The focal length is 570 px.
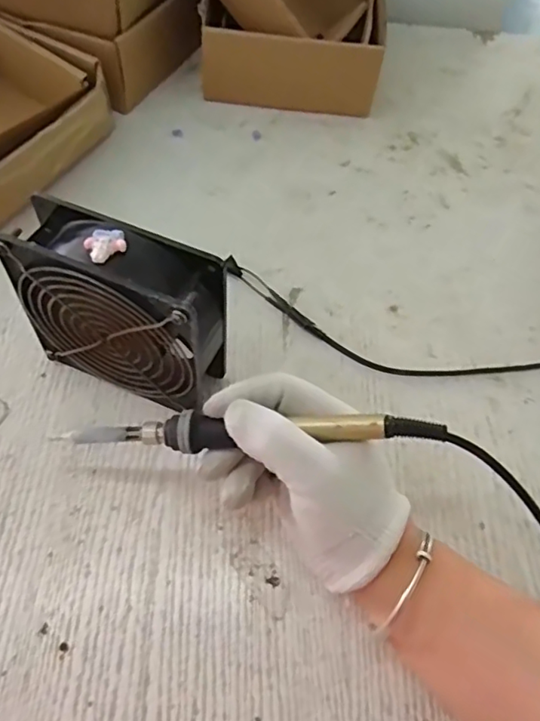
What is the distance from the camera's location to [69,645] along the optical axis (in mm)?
306

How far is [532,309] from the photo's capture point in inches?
17.71

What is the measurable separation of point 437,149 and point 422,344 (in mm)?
239

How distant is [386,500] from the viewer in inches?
11.22

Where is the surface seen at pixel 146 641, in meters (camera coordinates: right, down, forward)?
(-0.066, 0.151, 0.309)

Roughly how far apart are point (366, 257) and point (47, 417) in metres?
0.28

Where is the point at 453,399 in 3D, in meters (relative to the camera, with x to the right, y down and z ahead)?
(0.130, 0.028, 0.402)

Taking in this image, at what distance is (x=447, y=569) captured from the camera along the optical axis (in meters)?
0.28

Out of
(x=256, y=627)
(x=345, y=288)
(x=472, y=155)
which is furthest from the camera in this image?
(x=472, y=155)

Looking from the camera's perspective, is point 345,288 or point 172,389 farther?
point 345,288

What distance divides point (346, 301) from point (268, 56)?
0.26 meters

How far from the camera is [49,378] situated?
1.295 ft

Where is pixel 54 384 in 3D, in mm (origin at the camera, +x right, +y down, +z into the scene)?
(-147, 16, 392)

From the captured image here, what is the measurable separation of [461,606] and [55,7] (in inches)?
23.51

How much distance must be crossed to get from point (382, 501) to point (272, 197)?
1.031 ft

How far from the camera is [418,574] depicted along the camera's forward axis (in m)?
0.28

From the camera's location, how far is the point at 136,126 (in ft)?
1.80

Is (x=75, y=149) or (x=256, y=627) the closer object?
(x=256, y=627)

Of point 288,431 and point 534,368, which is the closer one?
point 288,431

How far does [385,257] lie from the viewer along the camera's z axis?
47.3cm

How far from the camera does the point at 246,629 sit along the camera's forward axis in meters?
0.32

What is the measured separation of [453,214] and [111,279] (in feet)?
1.11

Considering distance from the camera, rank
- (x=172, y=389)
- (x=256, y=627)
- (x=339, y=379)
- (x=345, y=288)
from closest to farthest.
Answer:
(x=256, y=627), (x=172, y=389), (x=339, y=379), (x=345, y=288)
